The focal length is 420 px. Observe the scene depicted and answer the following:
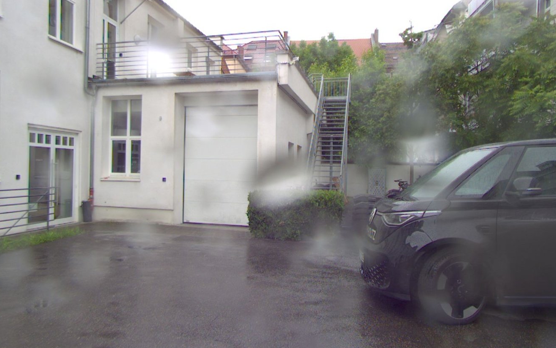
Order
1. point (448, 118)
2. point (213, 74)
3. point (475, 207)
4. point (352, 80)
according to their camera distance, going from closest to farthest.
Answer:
point (475, 207), point (213, 74), point (448, 118), point (352, 80)

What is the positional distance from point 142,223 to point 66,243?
2.42 meters

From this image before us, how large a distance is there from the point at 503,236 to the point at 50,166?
10656mm

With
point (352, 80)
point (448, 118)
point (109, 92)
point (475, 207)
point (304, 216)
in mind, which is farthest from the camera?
point (352, 80)

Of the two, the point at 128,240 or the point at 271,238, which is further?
the point at 128,240

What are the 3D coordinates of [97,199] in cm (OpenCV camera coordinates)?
(-542, 72, 1205)

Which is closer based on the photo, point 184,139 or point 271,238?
point 271,238

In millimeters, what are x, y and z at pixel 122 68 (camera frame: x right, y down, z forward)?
(-5467, -3545, 14159)

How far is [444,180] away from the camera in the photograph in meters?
4.51

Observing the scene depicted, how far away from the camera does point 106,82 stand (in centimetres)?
1196

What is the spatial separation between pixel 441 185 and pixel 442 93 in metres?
12.5

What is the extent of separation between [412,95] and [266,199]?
982 cm

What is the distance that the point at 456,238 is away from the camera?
4416mm

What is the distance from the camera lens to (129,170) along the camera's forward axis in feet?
40.2

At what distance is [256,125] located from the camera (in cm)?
1107

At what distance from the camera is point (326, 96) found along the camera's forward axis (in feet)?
61.4

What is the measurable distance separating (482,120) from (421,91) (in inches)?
101

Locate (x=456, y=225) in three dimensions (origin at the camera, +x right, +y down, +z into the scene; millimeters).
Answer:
(1809, 505, 4398)

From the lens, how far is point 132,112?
14.6 metres

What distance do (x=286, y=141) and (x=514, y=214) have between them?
985 cm

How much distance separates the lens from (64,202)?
11823 mm

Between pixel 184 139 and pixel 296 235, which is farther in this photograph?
pixel 184 139

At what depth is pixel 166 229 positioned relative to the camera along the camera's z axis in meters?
11.8
